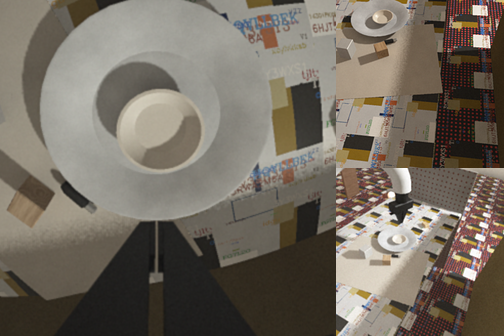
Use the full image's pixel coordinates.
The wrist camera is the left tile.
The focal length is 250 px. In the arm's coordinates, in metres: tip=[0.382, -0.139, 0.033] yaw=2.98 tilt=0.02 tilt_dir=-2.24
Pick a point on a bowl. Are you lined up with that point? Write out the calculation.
Bowl: at (160, 130)
Going straight down, the gripper lands at: (156, 140)
Offset right in the picture: about 0.004 m
Offset up in the picture: about 0.009 m
Picture right, in the arm's axes = (cos(yaw), sin(yaw)) = (cos(2.98), sin(2.98)) = (-0.987, 0.161)
Picture up, in the arm's axes = (-sin(yaw), cos(yaw)) = (-0.161, -0.987)
Move = offset right * picture right + offset up * picture up = 0.004 * (-0.987, 0.161) + 0.009 * (-0.161, -0.987) = (-0.005, -0.008) m
Goal = tip + move = (0.382, -0.139) + (-0.005, -0.008) = (0.377, -0.147) m
Length of the move = sqrt((-0.005)^2 + (-0.008)^2) = 0.009 m
Lined up (within 0.02 m)? 0.009 < 0.02, so yes
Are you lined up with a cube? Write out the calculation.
Cube: at (29, 201)
Going straight down, the gripper lands at: (156, 140)
Offset right in the picture: about -0.126 m
Offset up in the picture: about -0.054 m
Picture right, in the arm's axes = (cos(yaw), sin(yaw)) = (cos(2.98), sin(2.98)) = (-0.987, 0.161)
Picture up, in the arm's axes = (-sin(yaw), cos(yaw)) = (-0.161, -0.987)
Move = offset right * picture right + offset up * picture up = -0.126 * (-0.987, 0.161) + (-0.054) * (-0.161, -0.987) = (0.133, 0.033) m
Goal = tip + move = (0.382, -0.139) + (0.133, 0.033) = (0.515, -0.106) m
Length of the move = sqrt(0.133^2 + 0.033^2) = 0.137 m
Lined up (within 0.02 m)? 0.137 >= 0.02, so no
